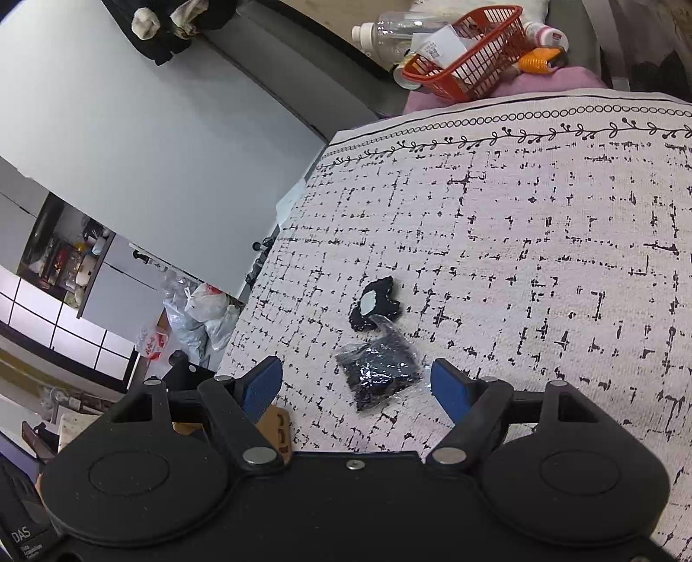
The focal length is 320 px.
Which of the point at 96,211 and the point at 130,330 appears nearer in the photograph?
the point at 96,211

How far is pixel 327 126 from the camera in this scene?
1.396 m

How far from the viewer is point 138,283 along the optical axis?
205.0 centimetres

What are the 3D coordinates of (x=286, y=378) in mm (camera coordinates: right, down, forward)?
(-85, 115, 378)

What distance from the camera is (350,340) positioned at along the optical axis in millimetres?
339

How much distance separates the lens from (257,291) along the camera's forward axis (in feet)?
1.658

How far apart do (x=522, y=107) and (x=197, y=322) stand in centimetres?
161.0

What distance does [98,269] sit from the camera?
1.821 meters

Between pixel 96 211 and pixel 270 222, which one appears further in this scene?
pixel 270 222

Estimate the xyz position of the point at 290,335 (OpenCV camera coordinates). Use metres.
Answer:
(-0.083, 0.065, 0.407)

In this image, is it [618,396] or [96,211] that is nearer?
[618,396]

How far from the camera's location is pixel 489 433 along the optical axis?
6.3 centimetres

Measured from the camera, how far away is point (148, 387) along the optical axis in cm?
7.8

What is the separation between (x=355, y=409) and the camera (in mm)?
291

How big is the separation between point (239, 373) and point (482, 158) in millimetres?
432

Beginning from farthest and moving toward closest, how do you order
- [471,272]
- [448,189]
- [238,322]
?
[238,322] → [448,189] → [471,272]

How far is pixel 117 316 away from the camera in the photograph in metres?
1.975

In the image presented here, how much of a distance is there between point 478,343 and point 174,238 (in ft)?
4.252

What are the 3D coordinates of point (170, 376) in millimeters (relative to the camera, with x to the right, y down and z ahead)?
(-832, 411, 1244)

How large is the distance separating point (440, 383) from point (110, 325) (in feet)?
8.728

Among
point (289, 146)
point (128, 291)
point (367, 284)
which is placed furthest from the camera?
point (128, 291)

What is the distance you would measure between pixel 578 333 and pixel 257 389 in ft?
0.655

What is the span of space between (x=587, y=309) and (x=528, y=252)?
2.83 inches
